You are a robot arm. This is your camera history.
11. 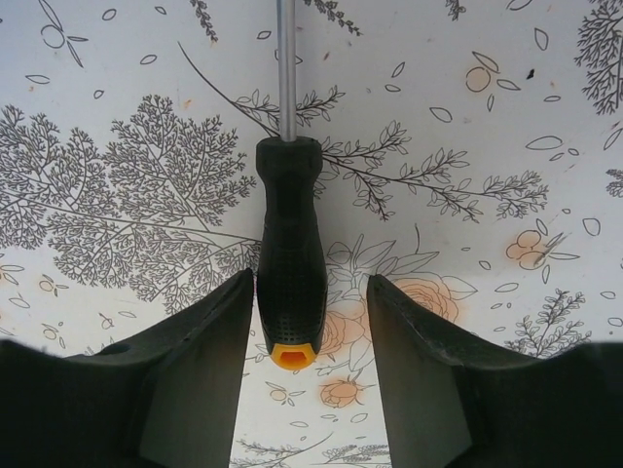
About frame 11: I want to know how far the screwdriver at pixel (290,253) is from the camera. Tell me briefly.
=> Roughly 12.6 centimetres.
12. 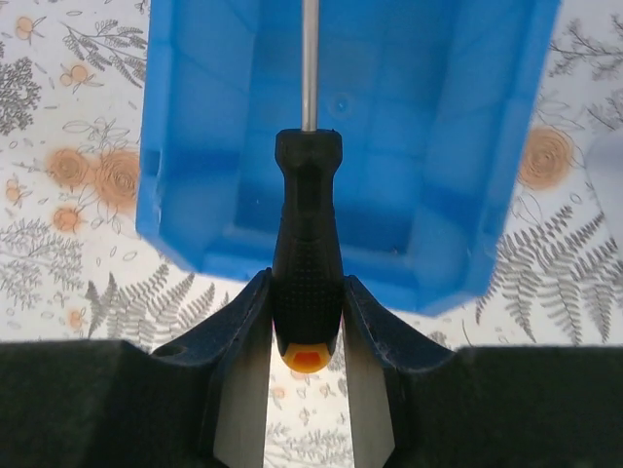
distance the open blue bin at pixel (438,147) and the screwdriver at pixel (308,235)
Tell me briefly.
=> 14.9 centimetres or so.
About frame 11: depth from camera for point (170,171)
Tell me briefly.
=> I'd say 13.6 centimetres.
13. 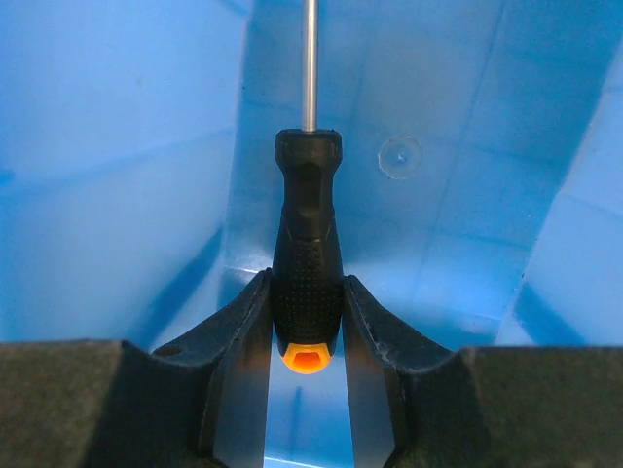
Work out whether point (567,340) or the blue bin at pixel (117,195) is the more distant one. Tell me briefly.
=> The farther one is the blue bin at pixel (117,195).
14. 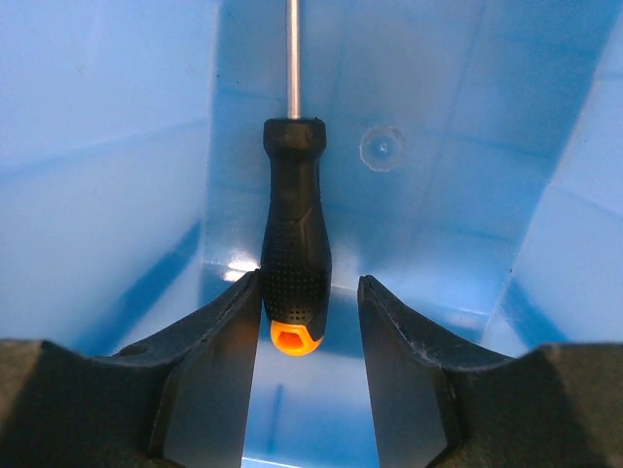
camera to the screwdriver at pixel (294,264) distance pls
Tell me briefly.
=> It's roughly 12.7 centimetres from the lens.
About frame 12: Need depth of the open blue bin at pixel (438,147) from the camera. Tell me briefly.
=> Close to 23.8 centimetres.
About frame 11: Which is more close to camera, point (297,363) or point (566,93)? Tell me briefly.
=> Point (566,93), it seems.
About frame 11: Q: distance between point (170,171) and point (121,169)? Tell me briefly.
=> roughly 1.8 centimetres
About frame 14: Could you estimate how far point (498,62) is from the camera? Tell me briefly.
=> Somewhere near 12.7 centimetres.
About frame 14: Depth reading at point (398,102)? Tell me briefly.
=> Roughly 13.4 centimetres from the viewpoint.
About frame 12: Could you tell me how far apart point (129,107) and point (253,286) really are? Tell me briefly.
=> About 20.9 centimetres.
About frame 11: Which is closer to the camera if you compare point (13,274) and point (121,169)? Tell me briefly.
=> It looks like point (121,169) is nearer.
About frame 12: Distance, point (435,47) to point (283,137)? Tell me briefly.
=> Approximately 17.6 centimetres.
